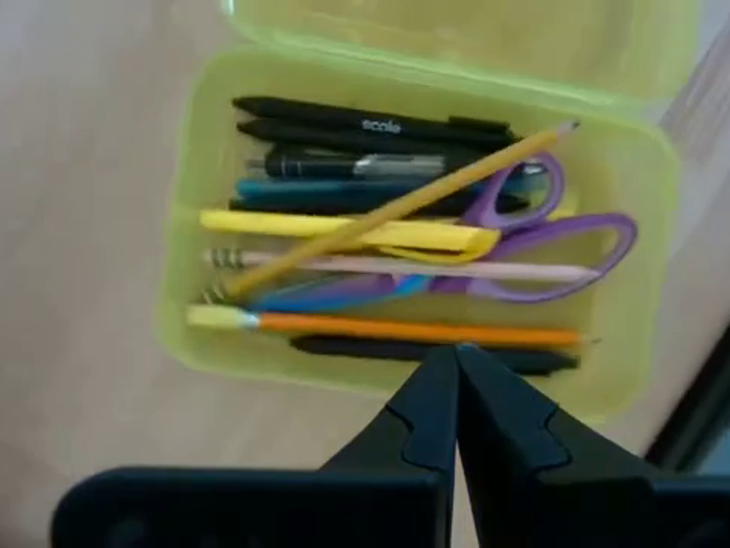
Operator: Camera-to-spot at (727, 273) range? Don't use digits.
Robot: Twenty-five centimetres.
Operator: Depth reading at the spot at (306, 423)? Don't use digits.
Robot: Twenty-five centimetres.
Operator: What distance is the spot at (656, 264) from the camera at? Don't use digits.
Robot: Twenty-five centimetres.
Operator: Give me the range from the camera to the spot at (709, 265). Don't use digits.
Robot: Twenty-five centimetres.
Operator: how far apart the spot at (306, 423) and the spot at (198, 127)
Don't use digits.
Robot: Fifteen centimetres.
